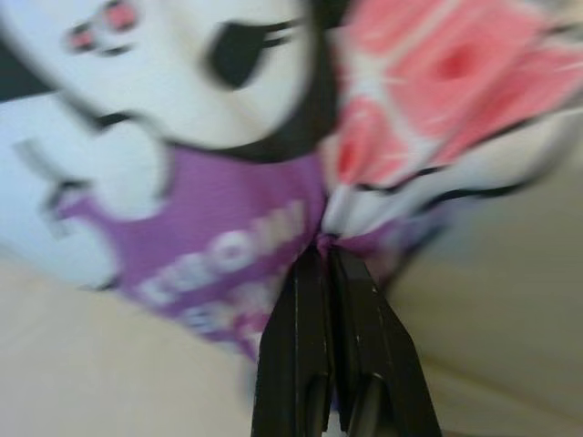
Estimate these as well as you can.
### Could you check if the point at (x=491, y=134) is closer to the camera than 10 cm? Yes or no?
Yes

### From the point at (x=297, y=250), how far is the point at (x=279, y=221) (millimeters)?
Roughly 11 mm

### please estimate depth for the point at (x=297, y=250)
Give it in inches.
Roughly 3.5 in

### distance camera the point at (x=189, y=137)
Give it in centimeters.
Roughly 7.2 cm

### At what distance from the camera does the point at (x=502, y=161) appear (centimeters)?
Roughly 7.4 cm

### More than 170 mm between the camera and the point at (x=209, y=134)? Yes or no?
No

